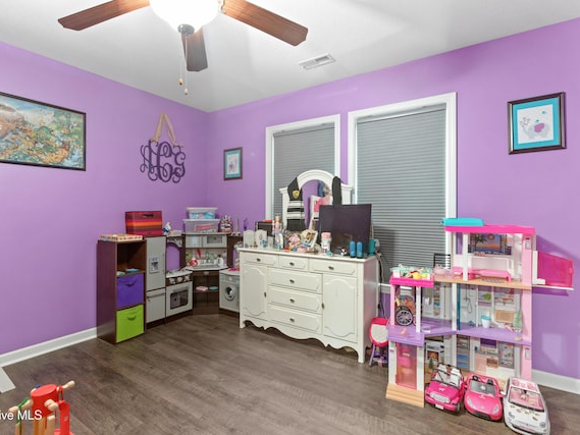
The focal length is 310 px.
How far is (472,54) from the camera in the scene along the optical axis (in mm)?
2834

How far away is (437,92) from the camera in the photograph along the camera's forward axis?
298 centimetres

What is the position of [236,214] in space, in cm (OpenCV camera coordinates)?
(-74, -4, 433)

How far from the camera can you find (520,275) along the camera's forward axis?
2.37 m

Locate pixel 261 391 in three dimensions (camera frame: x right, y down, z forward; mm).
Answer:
(-216, 1289, 2316)

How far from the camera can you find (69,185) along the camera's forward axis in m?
3.05

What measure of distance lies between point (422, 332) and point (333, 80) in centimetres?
268

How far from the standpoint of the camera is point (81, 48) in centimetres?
272

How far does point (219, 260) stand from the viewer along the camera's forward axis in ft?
13.9

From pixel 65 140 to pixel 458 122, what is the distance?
3735 millimetres

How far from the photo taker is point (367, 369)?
269 cm

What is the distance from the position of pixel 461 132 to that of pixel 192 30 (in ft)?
8.12

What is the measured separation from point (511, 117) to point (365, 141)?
4.06ft

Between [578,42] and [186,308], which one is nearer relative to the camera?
[578,42]

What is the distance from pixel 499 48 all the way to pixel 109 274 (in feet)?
13.6

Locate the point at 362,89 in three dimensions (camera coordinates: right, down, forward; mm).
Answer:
(755, -1353, 3354)

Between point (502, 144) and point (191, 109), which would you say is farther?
point (191, 109)

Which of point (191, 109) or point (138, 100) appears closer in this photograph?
point (138, 100)

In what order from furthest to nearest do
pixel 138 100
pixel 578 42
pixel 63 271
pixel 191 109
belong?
1. pixel 191 109
2. pixel 138 100
3. pixel 63 271
4. pixel 578 42

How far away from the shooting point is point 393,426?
1982 millimetres

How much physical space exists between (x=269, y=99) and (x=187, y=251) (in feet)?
7.45

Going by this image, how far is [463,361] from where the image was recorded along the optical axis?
2510mm

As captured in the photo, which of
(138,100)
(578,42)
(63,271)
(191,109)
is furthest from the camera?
(191,109)
